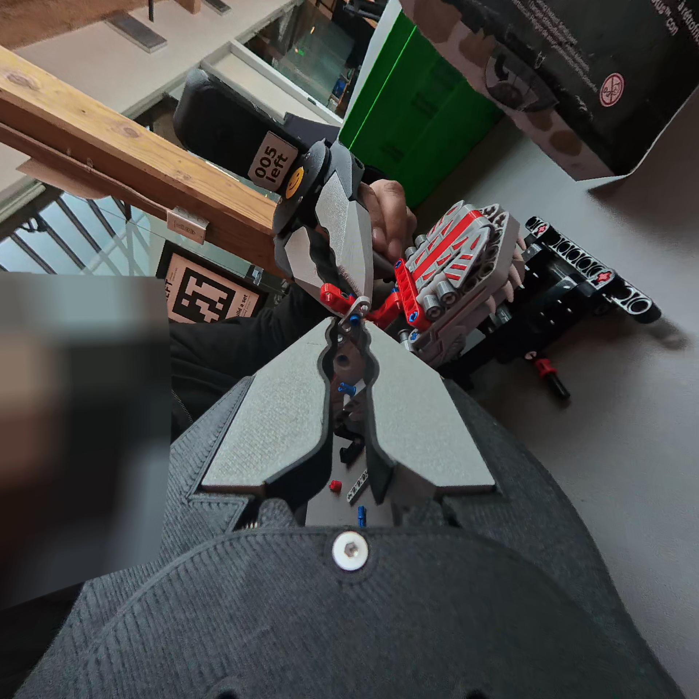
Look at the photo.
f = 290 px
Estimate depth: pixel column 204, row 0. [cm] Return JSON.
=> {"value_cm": 421.8}
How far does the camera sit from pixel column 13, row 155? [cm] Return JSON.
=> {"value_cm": 205.2}
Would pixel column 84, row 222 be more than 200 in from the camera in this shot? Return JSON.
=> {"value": false}
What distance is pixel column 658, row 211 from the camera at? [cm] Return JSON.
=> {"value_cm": 12.5}
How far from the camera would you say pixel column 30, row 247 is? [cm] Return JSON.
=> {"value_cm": 280.5}
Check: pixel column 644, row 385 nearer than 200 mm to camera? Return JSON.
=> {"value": true}
